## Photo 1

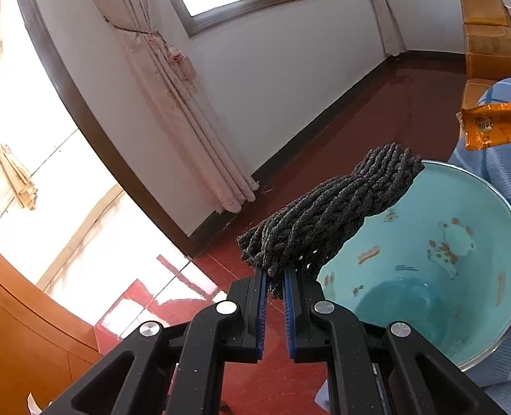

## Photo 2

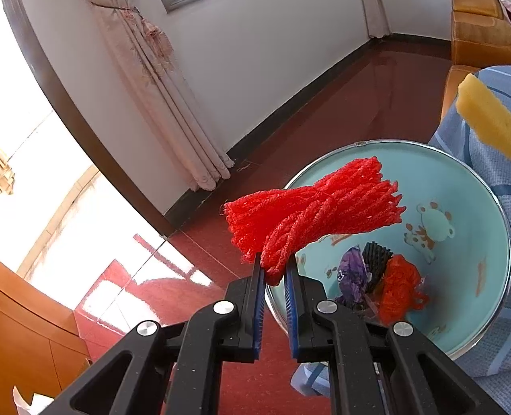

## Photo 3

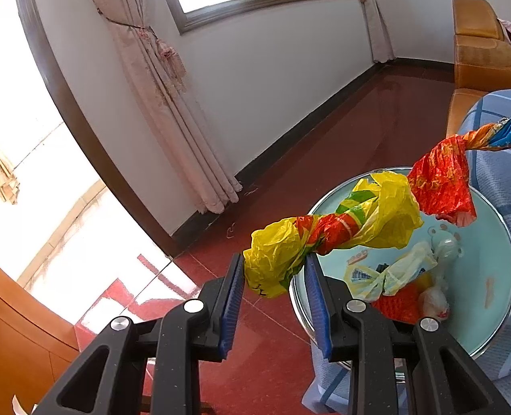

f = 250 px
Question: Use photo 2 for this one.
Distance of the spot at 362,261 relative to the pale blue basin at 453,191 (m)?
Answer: 0.167 meters

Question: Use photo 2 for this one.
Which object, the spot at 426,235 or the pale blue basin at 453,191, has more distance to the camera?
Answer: the spot at 426,235

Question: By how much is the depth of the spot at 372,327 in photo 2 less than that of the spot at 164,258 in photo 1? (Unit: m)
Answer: 1.244 meters

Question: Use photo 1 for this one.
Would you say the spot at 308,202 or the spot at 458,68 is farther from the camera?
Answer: the spot at 458,68

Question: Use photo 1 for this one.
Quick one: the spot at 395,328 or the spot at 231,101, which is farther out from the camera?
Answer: the spot at 231,101

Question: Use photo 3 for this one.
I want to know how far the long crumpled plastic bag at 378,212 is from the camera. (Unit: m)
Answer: 0.113 meters

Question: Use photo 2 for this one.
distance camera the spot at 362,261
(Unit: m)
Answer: 0.326 meters

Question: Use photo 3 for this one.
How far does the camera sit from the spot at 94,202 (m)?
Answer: 2.185 meters

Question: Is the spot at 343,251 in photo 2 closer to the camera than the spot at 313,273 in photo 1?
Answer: no

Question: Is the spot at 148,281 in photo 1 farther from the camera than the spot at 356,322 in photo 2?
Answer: yes

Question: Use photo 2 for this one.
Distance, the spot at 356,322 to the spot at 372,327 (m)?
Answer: 0.009 meters

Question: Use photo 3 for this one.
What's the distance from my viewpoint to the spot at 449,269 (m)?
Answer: 0.248 meters

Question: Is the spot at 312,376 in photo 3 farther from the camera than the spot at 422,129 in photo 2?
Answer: no

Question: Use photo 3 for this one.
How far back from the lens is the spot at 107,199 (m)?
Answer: 2.075 meters

